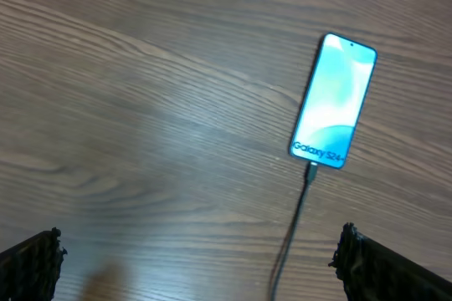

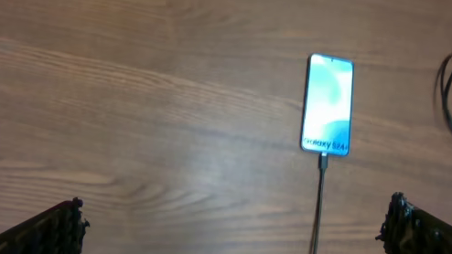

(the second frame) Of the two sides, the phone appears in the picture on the right.
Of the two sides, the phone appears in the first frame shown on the right.
